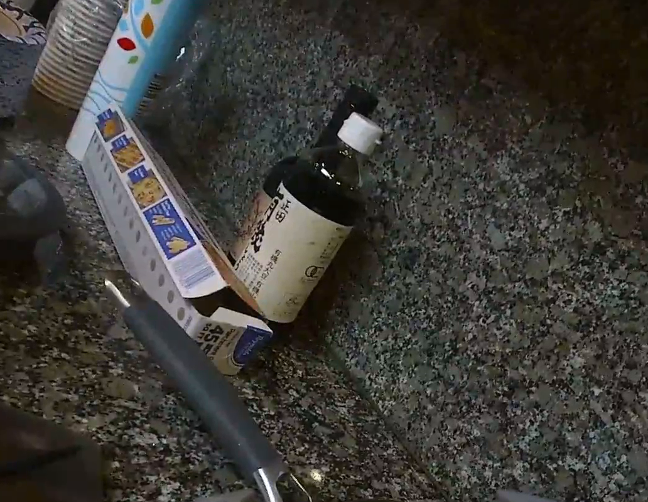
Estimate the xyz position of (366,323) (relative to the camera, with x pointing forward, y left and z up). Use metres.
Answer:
(0.559, -0.037, -0.064)

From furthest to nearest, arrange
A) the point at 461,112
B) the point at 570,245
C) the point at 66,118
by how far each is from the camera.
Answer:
the point at 66,118 → the point at 461,112 → the point at 570,245

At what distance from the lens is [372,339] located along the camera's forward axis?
0.551 m

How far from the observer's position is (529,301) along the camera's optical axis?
1.472 feet

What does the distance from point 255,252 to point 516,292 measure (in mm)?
210

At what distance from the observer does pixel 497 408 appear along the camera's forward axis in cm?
44.8

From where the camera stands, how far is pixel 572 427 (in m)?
0.403

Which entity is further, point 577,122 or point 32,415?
point 577,122

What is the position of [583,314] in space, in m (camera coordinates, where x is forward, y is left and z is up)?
(0.416, -0.183, -0.041)

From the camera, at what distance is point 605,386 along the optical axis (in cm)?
39.3

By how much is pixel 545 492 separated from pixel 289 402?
0.206 metres

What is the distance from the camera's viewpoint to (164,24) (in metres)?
0.618

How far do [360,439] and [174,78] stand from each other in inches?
23.92

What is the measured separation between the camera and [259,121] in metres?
0.732

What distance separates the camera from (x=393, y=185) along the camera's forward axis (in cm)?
56.6

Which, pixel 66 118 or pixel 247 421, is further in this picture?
pixel 66 118

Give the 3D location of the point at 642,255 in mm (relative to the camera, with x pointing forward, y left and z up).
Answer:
(395, -215, 1)

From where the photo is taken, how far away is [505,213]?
0.478 meters

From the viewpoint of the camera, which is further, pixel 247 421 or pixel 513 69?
pixel 513 69

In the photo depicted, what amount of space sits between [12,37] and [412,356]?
0.473 meters

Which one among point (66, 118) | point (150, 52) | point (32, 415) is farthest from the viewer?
point (66, 118)

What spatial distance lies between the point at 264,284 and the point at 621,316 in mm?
273

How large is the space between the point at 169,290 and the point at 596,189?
1.041 ft
